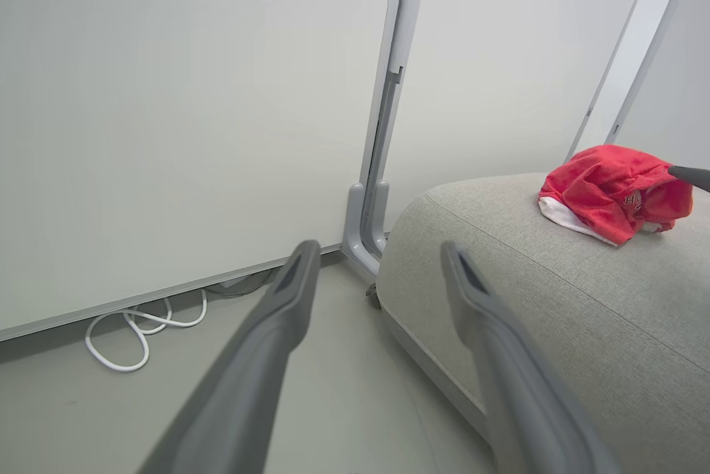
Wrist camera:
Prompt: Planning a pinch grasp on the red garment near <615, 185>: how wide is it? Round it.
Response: The real width of the red garment near <615, 185> is roughly 0.16 m.

